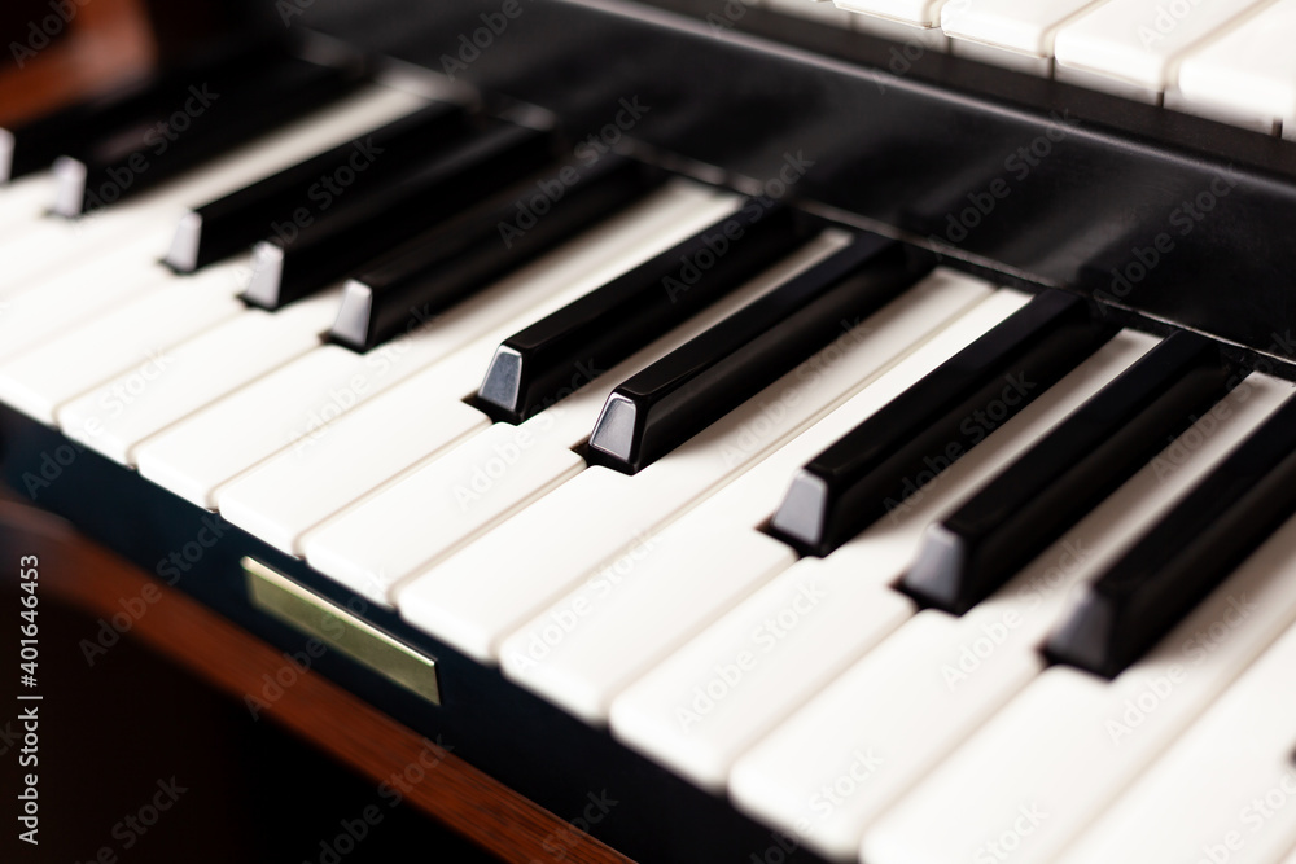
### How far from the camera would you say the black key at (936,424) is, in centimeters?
38.6 cm.

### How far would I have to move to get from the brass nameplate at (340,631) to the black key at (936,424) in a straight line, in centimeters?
11.3 cm.

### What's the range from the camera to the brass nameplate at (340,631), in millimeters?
402 mm.

